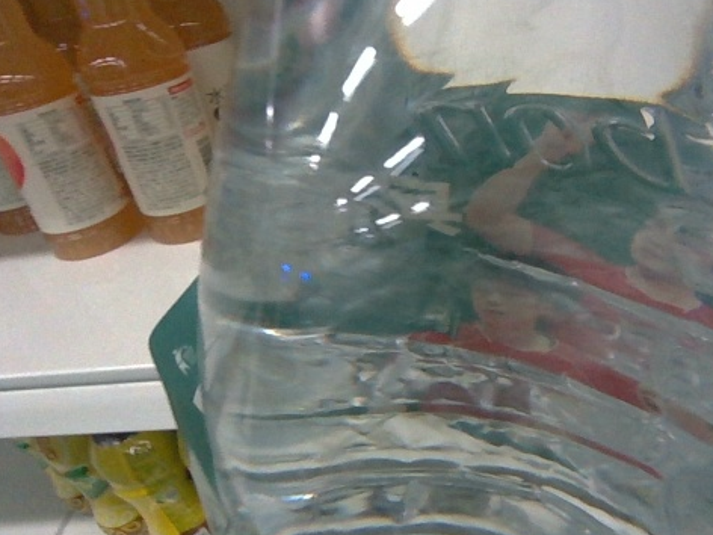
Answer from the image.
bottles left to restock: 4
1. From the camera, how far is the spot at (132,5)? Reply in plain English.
In this image, the depth of the spot at (132,5) is roughly 37.4 cm.
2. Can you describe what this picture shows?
A large clear plastic container is seen close up in front of a white shelf with bottles of orange-brown drink, and yellow packages are lower down.
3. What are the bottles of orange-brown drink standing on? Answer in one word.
Shelf
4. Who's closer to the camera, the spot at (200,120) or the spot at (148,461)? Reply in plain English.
Between the spot at (200,120) and the spot at (148,461), the lens is nearest to the spot at (200,120).
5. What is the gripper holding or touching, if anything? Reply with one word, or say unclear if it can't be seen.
Unclear
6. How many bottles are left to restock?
4 bottles
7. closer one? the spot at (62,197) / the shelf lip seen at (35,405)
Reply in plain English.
In the depth comparison of the spot at (62,197) and the shelf lip seen at (35,405), the closer one is the shelf lip seen at (35,405).
